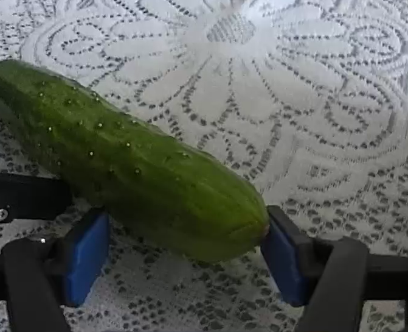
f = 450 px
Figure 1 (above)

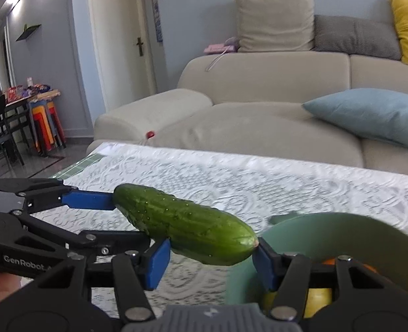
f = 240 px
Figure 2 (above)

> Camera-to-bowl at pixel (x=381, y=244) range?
198 millimetres or so.
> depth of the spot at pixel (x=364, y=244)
About 212 millimetres.
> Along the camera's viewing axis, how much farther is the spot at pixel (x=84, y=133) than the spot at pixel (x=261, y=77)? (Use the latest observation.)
The spot at pixel (x=84, y=133) is 1247 millimetres farther back.
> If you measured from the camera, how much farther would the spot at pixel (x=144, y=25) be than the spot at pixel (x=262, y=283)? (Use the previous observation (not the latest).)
It's 115 millimetres deeper.
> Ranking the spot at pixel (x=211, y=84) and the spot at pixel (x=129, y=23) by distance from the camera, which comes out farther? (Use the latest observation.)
The spot at pixel (x=129, y=23), it's more distant.
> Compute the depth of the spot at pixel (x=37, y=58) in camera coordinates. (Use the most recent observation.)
Approximately 2390 millimetres.
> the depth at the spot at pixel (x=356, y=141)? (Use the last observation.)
645 millimetres.
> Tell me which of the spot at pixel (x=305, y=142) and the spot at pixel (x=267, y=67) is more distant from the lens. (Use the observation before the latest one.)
I'd go with the spot at pixel (x=267, y=67).
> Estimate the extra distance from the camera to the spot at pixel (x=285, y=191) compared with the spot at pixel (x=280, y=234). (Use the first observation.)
My estimate is 76 millimetres.
